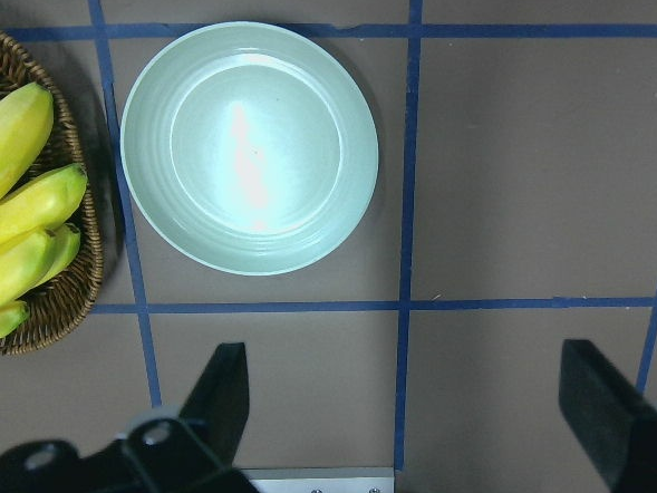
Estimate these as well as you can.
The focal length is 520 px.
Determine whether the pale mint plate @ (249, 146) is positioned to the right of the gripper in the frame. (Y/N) N
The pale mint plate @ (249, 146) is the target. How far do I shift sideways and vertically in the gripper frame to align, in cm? left by 11.1cm, up by 4.6cm
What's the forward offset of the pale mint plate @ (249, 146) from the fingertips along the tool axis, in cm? 27.2cm
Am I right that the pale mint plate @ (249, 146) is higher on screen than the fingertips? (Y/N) Y
